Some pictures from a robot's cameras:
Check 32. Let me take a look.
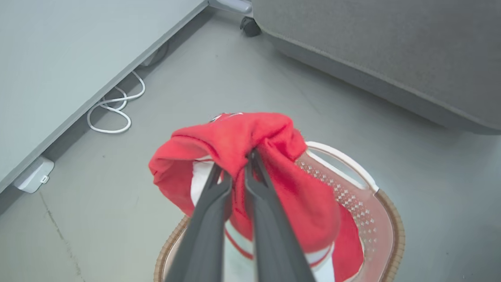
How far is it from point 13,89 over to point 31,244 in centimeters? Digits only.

35.5

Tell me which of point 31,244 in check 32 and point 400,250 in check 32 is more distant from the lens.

point 31,244 in check 32

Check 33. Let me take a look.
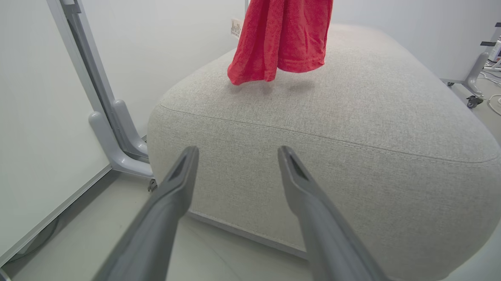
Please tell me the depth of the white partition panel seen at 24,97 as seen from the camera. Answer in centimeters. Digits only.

38.1

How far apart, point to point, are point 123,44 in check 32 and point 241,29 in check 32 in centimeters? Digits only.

35.8

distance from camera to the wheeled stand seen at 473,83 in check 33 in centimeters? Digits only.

92.5

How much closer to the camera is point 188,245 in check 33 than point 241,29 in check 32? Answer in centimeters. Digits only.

20.9

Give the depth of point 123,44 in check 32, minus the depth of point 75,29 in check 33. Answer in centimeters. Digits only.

9.8

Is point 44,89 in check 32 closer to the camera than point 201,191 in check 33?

No.

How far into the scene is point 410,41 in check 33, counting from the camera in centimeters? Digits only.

99.0

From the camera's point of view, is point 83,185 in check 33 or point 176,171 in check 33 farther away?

point 83,185 in check 33

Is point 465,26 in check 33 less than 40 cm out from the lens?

No.

